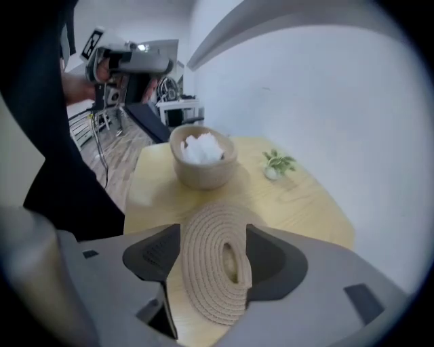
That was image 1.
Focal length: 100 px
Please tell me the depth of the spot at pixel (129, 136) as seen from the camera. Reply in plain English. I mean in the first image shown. The distance between the lens and the spot at pixel (129, 136) is 203.0 cm.
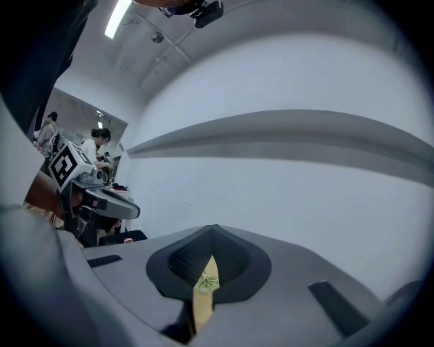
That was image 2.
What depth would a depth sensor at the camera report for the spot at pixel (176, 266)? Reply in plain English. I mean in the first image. Looking through the camera, the spot at pixel (176, 266) is about 12.5 cm away.
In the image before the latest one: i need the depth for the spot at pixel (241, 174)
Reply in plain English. The spot at pixel (241, 174) has a depth from the camera of 29.4 cm.
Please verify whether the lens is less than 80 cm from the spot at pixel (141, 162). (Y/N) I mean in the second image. N.
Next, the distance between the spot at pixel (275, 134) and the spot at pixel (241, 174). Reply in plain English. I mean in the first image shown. Straight-line distance, the spot at pixel (275, 134) to the spot at pixel (241, 174): 35.0 cm.
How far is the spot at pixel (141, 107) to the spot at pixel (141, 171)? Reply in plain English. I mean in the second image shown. A straight line from the spot at pixel (141, 107) to the spot at pixel (141, 171) would be 189.9 cm long.
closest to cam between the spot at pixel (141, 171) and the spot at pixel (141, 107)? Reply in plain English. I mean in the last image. Of the spot at pixel (141, 107) and the spot at pixel (141, 171), the one nearer the lens is the spot at pixel (141, 171).
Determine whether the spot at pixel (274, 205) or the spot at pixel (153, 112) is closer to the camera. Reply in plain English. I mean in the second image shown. Between the spot at pixel (274, 205) and the spot at pixel (153, 112), the lens is nearest to the spot at pixel (274, 205).
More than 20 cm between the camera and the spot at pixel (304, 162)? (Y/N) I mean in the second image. Y.
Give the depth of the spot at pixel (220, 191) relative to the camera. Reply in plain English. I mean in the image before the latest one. The spot at pixel (220, 191) sits 24.5 cm from the camera.
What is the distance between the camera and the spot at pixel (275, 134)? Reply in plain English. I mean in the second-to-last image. Looking through the camera, the spot at pixel (275, 134) is about 46.6 cm away.
